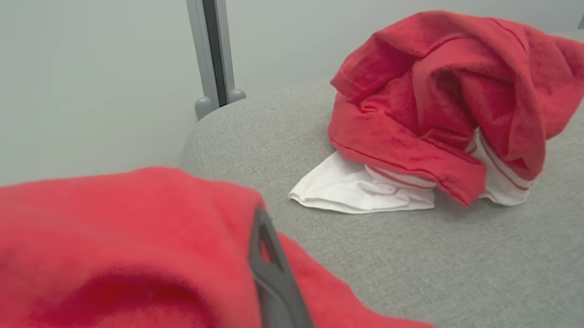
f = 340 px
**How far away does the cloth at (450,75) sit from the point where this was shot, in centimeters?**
22.6

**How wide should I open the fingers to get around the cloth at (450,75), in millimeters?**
110

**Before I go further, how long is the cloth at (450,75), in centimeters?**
16.1

